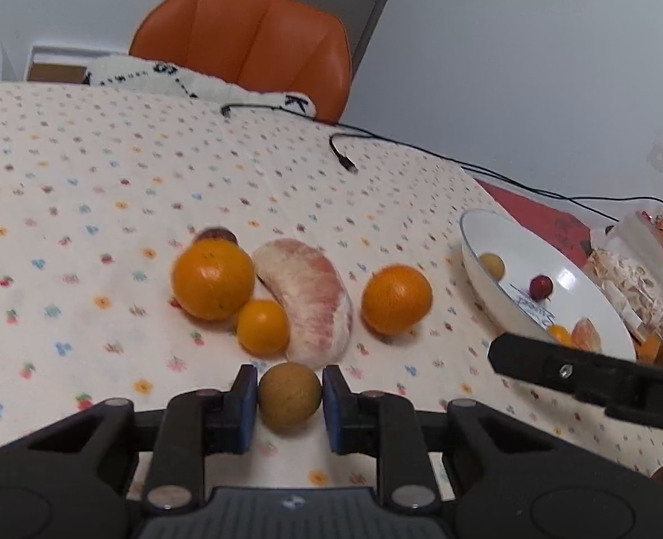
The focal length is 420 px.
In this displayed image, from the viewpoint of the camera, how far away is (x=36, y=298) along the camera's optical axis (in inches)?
6.15

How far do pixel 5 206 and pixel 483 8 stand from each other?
57.02 inches

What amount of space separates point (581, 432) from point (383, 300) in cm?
18.1

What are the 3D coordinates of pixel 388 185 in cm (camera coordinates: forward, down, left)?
(44.3, -9.1, -6.2)

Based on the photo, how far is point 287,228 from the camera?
0.289m

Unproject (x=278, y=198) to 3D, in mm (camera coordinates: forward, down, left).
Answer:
(321, -56, 41)

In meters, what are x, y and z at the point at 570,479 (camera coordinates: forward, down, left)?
(0.058, 0.037, -0.043)

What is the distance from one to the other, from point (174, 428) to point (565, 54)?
1240 millimetres

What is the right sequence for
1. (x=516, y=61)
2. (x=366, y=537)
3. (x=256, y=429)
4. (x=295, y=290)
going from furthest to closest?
(x=516, y=61)
(x=295, y=290)
(x=256, y=429)
(x=366, y=537)

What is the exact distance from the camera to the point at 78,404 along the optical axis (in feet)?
0.428

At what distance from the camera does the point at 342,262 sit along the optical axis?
28.1 centimetres

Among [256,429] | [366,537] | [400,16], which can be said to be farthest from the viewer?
[400,16]

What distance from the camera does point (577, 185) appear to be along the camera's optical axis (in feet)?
2.995

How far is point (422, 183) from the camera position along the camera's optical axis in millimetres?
492

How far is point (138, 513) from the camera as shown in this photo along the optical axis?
5.3cm

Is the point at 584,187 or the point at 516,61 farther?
the point at 516,61

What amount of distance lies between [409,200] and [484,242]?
9.4 cm

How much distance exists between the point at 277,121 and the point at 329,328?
0.357 metres

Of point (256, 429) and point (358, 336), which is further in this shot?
point (358, 336)

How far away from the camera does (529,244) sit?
402 mm

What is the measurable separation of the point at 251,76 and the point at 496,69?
2.519 ft

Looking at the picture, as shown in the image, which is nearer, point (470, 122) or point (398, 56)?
point (470, 122)

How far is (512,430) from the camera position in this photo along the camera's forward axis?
83 millimetres
